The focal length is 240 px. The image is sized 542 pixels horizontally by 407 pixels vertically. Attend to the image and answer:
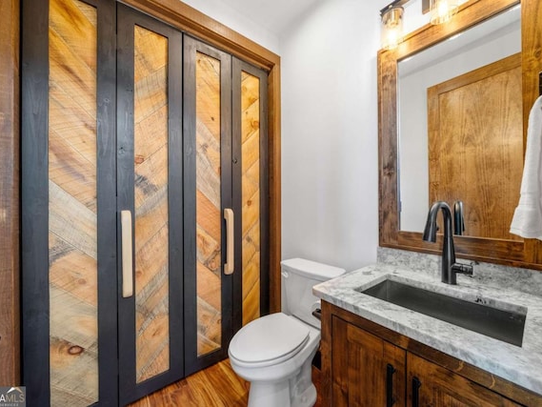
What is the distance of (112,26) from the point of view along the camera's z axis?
127 cm

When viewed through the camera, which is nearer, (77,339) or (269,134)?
(77,339)

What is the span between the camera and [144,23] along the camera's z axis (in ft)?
4.52

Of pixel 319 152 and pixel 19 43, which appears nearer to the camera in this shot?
pixel 19 43

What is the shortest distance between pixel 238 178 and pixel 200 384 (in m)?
1.38

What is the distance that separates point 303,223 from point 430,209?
87cm

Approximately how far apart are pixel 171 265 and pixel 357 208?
3.97ft

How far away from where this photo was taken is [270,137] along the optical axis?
2.00 metres

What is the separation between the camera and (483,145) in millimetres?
1069

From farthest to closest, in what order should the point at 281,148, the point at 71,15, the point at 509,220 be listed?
the point at 281,148, the point at 71,15, the point at 509,220

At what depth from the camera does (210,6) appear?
1580mm

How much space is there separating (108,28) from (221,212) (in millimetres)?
1207

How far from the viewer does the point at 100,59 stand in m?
1.24

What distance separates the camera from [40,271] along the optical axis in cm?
109

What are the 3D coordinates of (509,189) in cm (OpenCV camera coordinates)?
(101, -6, 101)

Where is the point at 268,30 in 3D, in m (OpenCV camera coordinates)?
(-0.02, -1.40, 1.92)

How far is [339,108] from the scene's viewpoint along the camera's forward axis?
61.6 inches

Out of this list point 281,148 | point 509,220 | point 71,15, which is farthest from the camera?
point 281,148

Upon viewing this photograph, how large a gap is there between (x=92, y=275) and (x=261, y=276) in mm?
1152

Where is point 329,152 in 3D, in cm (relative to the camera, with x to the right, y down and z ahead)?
(40, -34, 162)

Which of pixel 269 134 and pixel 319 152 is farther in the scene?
pixel 269 134

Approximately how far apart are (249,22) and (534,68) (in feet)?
5.58

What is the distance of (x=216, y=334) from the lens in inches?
66.2
